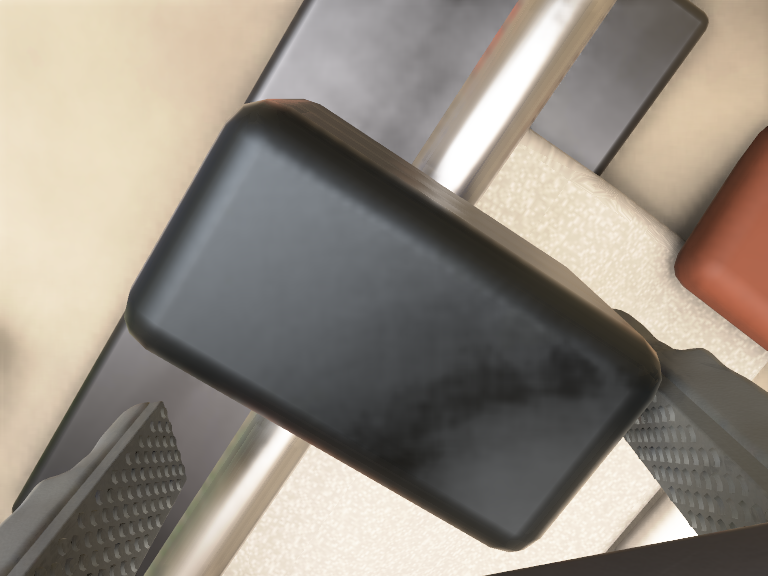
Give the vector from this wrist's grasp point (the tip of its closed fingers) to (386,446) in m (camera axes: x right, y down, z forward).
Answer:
(0.002, -0.001, -0.061)

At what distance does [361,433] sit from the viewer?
0.398 ft

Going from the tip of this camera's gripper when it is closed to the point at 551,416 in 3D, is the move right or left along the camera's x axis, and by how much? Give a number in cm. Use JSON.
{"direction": "right", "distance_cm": 3.1}

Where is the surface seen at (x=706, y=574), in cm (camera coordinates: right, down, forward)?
(3.0, 2.7, 6.5)

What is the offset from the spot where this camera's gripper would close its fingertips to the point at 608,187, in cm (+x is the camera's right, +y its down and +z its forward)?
(9.6, -7.2, 10.9)

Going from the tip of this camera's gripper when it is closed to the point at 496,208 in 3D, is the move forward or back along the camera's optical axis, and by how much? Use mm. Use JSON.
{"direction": "forward", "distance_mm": 108}

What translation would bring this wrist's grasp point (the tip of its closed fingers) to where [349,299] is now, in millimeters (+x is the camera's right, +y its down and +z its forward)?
(-4, -27, -68)

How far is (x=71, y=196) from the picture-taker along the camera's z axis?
0.320 m

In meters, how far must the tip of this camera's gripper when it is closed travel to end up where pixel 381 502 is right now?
0.161

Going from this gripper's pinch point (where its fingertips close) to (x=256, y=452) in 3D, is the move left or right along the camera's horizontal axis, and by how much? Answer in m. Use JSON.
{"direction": "left", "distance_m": 0.033}

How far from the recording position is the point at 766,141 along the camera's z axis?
11.94 inches

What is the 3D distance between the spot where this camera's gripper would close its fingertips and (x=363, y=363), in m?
0.068

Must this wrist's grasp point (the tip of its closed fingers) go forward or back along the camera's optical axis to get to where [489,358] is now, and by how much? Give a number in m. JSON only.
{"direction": "back", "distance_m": 0.066}

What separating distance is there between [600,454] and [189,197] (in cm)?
8.4

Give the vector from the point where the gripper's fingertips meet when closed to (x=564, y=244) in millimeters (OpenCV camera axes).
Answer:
(78, -48, 111)

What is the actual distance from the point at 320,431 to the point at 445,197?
5.3 cm

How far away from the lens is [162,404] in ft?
0.597

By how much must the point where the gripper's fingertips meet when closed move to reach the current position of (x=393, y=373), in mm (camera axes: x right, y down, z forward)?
(3, -15, -65)

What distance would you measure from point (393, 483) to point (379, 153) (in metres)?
0.064

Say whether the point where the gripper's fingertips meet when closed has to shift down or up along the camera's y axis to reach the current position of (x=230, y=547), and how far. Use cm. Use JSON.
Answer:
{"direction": "down", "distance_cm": 4.5}
